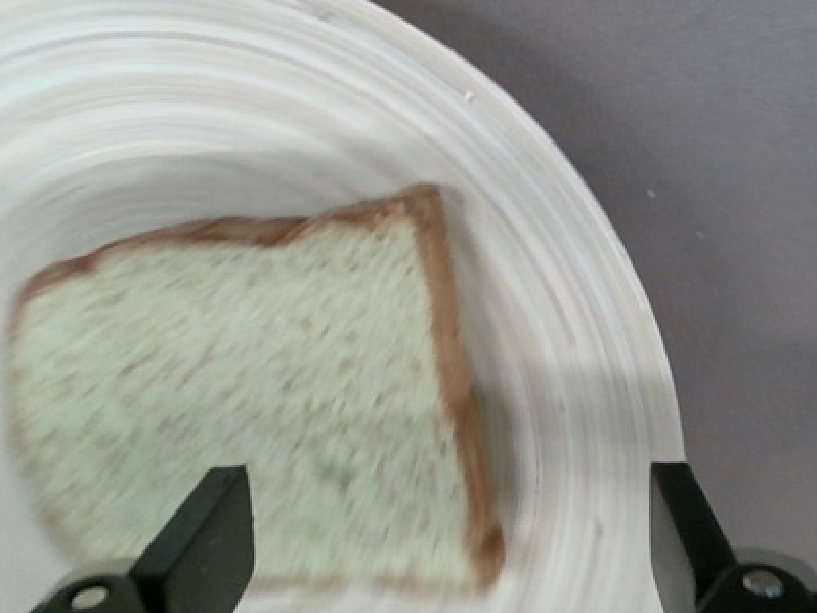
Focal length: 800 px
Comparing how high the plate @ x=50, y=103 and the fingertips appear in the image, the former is higher.
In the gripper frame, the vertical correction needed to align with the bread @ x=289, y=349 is 13 mm up.
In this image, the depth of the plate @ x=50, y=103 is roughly 218 mm.
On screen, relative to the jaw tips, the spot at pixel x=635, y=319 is higher.
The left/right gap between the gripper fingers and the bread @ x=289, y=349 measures 47 mm to the left.
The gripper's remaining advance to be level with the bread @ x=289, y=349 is 54 mm.
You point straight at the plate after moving 114 mm to the left and 80 mm up.
